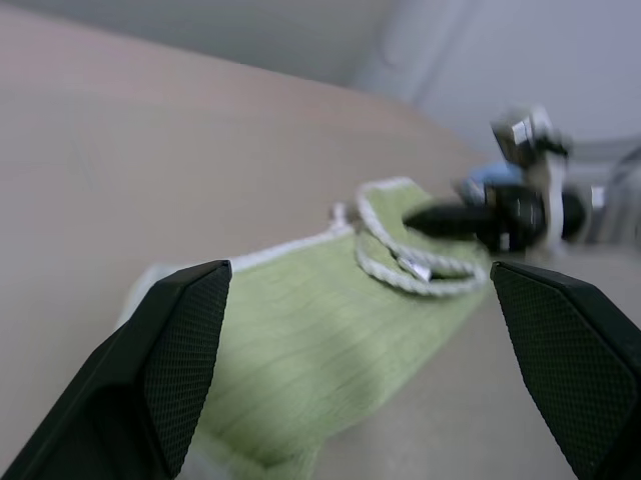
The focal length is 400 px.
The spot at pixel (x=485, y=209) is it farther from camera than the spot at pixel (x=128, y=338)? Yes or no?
yes
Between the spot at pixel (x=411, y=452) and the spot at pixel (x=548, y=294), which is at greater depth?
My answer is the spot at pixel (x=411, y=452).
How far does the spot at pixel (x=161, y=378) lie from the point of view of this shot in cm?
Depth: 6cm.
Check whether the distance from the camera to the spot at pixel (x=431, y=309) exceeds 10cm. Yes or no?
yes
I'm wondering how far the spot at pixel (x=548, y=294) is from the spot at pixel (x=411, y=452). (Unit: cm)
Roughly 14cm in a straight line.
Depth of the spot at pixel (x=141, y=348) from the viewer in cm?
It's roughly 6cm from the lens.
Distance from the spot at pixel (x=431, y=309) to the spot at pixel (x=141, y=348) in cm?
About 24cm apart.
